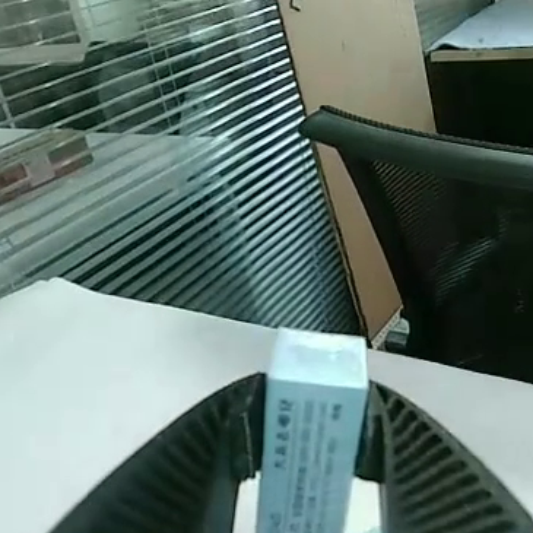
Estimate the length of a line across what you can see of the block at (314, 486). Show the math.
True size ≈ 1.9 cm
Edge pixels: (258, 482), (351, 490)
Apparent size = √((351 − 258)² + (490 − 482)²) = 93 px
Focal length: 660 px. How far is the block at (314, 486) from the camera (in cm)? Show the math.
Depth = focal length × true size ÷ apparent size = 660 × 1.9 ÷ 93 = 13.5 cm
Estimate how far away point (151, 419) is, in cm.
50.9
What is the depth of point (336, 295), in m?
1.35
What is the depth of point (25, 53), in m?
0.76
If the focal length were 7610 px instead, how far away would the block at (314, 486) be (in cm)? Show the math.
Depth = focal length × true size ÷ apparent size = 7610 × 1.9 ÷ 93 = 155.5 cm
